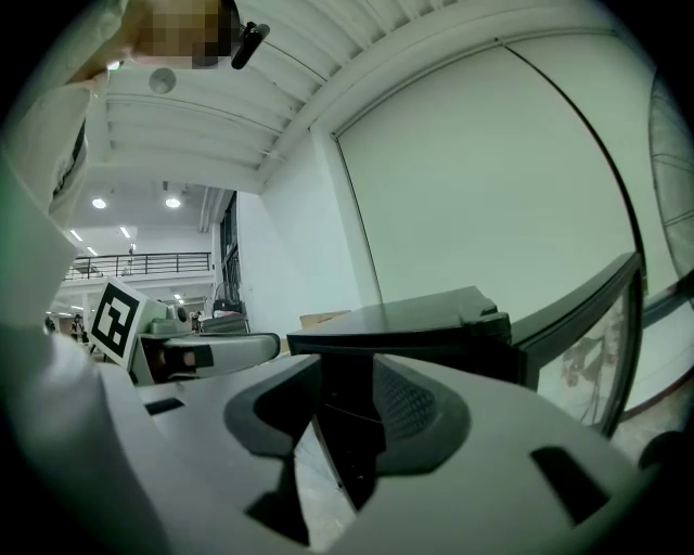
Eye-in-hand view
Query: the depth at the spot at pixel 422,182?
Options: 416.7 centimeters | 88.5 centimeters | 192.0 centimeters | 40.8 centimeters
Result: 88.5 centimeters
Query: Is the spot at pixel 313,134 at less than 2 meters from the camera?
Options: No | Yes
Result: Yes
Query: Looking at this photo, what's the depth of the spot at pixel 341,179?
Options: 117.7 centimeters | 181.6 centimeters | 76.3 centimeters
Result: 117.7 centimeters
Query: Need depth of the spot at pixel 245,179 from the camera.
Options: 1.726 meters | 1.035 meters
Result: 1.726 meters
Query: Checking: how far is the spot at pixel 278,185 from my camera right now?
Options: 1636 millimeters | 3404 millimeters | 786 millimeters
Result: 1636 millimeters
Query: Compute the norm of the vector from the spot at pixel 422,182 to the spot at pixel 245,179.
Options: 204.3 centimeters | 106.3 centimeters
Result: 204.3 centimeters
